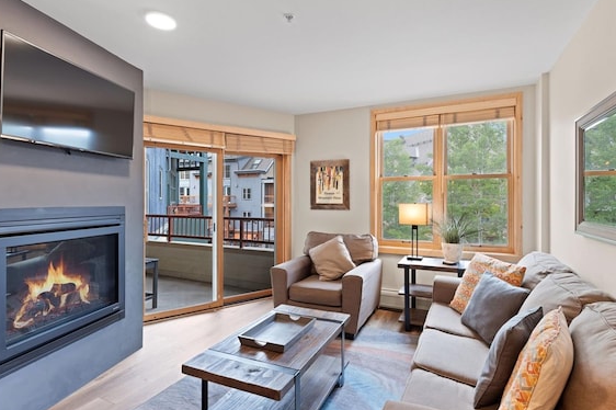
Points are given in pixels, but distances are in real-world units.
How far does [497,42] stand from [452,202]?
65.9 inches

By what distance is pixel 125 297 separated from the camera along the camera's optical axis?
8.55 feet

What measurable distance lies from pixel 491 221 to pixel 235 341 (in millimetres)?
2842

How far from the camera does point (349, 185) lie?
400 centimetres

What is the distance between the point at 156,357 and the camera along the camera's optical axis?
2.63m

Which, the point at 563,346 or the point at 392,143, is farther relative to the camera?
the point at 392,143

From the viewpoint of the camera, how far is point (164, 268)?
4.74 meters

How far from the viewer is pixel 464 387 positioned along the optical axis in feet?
4.81

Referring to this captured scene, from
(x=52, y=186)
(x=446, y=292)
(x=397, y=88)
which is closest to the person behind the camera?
(x=52, y=186)

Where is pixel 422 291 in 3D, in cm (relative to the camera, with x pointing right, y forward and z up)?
(115, 312, -86)

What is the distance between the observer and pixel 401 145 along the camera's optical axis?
12.4 feet

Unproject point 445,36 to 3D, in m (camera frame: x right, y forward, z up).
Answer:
(0.96, 2.20, 1.17)

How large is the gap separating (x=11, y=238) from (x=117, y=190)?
0.82m

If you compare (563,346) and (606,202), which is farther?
(606,202)

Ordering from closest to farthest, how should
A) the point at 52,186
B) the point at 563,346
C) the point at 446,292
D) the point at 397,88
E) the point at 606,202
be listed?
the point at 563,346, the point at 606,202, the point at 52,186, the point at 446,292, the point at 397,88

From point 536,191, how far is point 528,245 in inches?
21.2

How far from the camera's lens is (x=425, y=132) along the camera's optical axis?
363 cm

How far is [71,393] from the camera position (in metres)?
2.14

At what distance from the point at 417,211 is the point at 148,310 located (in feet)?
10.3

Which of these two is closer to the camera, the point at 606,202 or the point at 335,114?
the point at 606,202

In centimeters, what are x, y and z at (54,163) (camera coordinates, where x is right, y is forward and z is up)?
(-160, 206, 26)

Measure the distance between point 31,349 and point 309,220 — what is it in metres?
2.97

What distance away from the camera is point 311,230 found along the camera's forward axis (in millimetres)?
4267
